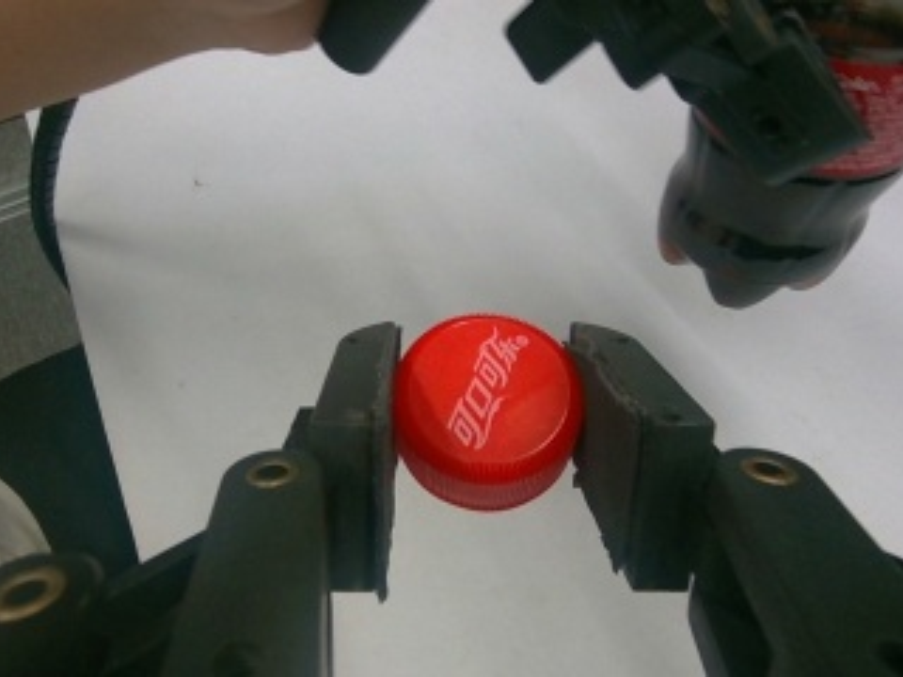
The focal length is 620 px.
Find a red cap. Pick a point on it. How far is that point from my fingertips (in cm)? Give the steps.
Where the fingertips would meet: pixel (476, 373), depth ≈ 11.2 cm
Red cap: pixel (486, 410), depth ≈ 8.5 cm
Ahead = object depth - fingertip depth = 8.5 - 11.2 = -2.7 cm
Right of the fingertips ≈ -0.1 cm
Down from the fingertips ≈ 0.3 cm
Total distance = sqrt(ahead^2 + right^2 + down^2) = sqrt((-2.7)^2 + (-0.1)^2 + 0.3^2) = 2.7 cm
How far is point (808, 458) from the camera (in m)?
0.249
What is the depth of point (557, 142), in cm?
35.2
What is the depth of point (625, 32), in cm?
11.7
